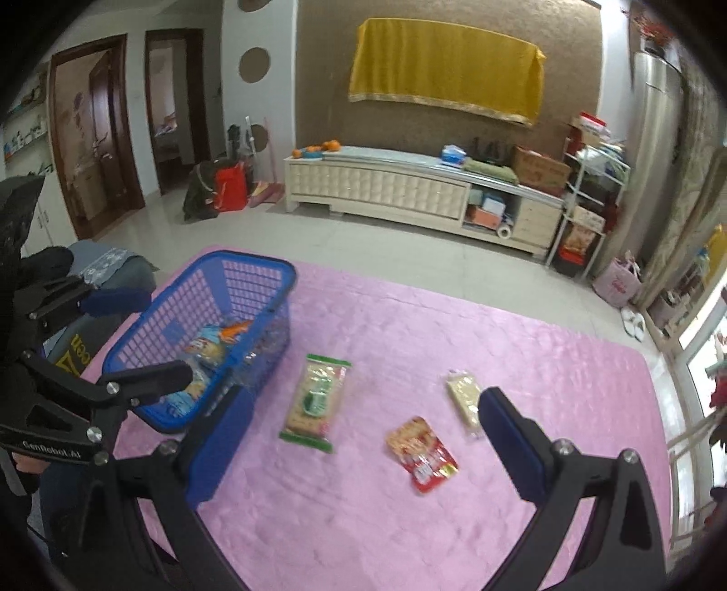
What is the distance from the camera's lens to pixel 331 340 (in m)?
0.427

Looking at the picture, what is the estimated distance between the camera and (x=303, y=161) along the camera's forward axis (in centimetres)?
147.0

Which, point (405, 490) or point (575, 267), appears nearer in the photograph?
point (405, 490)

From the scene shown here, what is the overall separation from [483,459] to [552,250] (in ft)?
5.005

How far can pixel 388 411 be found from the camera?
34.5 centimetres

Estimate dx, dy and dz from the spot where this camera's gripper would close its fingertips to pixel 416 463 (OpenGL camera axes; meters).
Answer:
(0.060, -0.146, -0.159)

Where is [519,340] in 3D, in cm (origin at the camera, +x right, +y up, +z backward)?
(27.6, -5.5, -44.1)

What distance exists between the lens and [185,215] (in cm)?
162.2

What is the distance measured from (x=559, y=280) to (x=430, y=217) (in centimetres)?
86.0

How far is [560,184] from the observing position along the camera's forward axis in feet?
3.826

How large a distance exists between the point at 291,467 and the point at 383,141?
6.071 ft

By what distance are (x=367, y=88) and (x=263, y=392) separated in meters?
1.734

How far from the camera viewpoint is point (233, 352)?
0.250 meters

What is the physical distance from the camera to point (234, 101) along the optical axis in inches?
58.92

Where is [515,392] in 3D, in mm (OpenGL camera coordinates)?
(229, -126, -365)

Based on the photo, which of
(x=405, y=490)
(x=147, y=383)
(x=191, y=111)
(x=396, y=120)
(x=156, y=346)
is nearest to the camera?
(x=147, y=383)

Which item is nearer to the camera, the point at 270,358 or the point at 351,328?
the point at 270,358

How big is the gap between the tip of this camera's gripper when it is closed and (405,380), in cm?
26.6

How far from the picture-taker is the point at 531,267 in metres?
1.399

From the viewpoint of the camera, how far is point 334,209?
1645mm

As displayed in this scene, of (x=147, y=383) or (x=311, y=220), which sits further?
(x=311, y=220)

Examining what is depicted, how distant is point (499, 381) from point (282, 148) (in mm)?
2045

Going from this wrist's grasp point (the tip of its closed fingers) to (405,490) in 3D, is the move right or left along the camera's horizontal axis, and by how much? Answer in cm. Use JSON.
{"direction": "right", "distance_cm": 4.5}

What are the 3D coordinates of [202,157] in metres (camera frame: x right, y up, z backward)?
(-2.005, 1.878, -2.616)

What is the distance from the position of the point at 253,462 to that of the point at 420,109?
6.084 feet

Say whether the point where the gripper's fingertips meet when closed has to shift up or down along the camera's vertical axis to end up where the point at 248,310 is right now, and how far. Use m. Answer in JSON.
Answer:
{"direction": "up", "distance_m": 0.035}

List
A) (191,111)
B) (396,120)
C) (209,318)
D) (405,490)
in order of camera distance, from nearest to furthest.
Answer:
(405,490)
(209,318)
(396,120)
(191,111)
